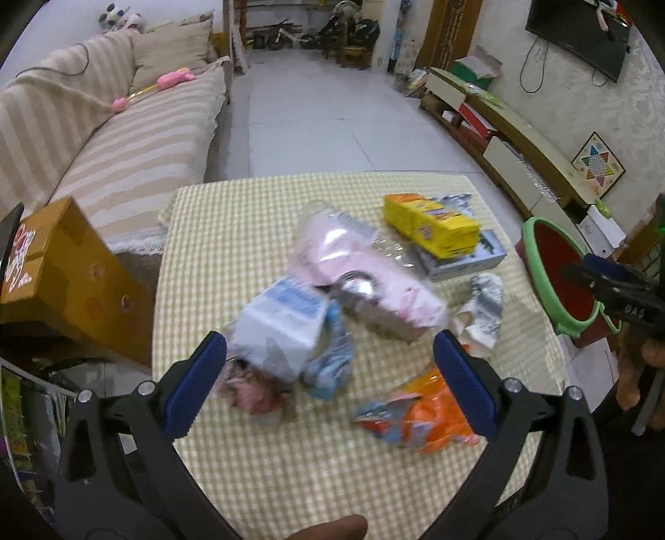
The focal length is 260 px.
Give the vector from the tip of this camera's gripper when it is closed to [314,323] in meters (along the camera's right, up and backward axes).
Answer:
(-0.011, -0.008, -0.041)

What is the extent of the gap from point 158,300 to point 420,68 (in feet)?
9.262

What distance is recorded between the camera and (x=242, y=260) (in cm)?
28.8

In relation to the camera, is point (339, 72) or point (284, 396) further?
point (339, 72)

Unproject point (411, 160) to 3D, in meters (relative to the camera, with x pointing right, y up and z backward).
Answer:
(0.427, 0.540, -1.245)

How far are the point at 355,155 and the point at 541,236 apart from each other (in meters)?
0.980

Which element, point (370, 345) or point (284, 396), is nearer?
point (284, 396)

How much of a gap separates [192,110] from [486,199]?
1.392 meters

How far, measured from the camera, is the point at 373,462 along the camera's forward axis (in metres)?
0.180

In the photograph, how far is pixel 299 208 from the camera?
0.344 meters

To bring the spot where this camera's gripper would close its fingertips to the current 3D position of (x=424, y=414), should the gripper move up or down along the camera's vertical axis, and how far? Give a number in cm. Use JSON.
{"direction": "down", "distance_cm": 8.9}

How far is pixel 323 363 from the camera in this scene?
18.9 centimetres

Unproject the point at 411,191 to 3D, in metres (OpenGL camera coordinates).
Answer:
(0.132, 0.115, -0.395)

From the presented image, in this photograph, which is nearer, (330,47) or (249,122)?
(249,122)

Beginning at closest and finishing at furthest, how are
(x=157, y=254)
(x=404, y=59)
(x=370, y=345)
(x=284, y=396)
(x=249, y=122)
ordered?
(x=284, y=396)
(x=370, y=345)
(x=157, y=254)
(x=249, y=122)
(x=404, y=59)

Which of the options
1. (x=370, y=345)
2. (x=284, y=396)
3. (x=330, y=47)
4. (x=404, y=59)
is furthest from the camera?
(x=330, y=47)

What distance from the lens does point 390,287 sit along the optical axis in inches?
8.39

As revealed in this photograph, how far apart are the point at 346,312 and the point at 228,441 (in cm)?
18.0

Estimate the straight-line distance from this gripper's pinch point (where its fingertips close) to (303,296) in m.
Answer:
0.076

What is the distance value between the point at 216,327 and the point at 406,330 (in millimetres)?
188

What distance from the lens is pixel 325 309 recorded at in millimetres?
201

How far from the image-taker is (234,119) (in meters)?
1.342

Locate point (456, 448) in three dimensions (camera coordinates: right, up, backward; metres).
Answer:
(0.130, -0.194, -0.189)

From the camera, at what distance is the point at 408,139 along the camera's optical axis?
4.565 feet

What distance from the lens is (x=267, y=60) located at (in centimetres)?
240.6

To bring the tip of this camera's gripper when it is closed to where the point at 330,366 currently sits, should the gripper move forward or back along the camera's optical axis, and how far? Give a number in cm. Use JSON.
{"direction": "forward", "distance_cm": 5.9}

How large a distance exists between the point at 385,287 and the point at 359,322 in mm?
66
